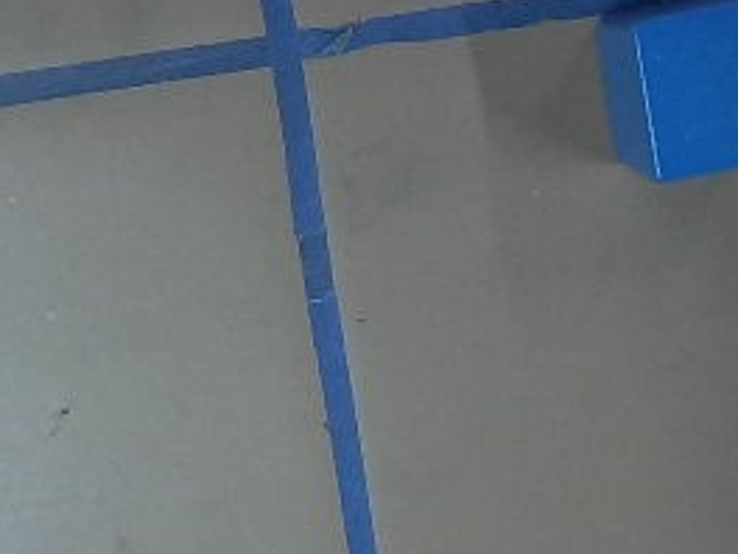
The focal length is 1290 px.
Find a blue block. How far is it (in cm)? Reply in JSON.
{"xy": [703, 74], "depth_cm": 38.2}
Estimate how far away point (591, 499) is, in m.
0.464
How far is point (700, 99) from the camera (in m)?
0.383
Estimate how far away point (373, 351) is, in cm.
44.5
